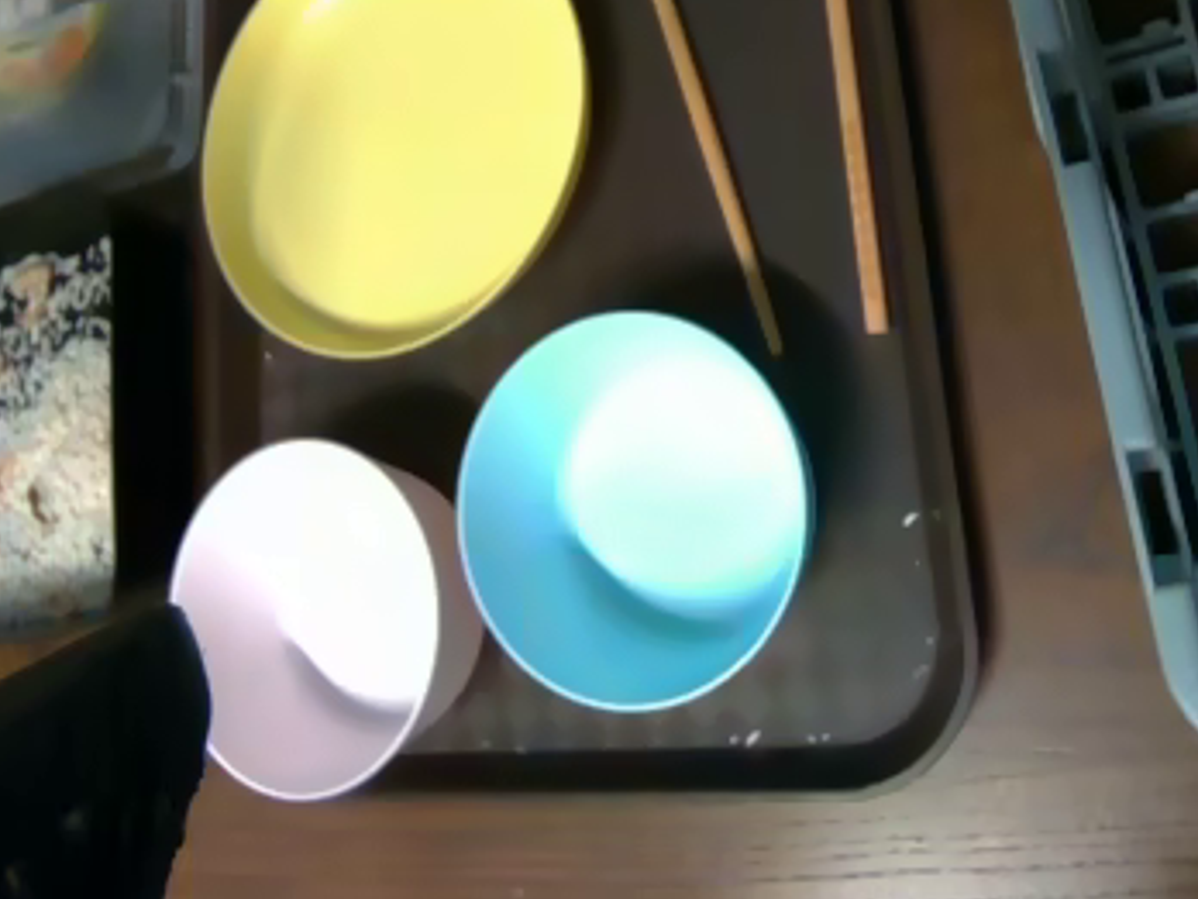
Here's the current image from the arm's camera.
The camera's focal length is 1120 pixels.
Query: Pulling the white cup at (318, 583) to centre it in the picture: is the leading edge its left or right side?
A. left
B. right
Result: B. right
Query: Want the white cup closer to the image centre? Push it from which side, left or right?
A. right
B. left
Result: B. left
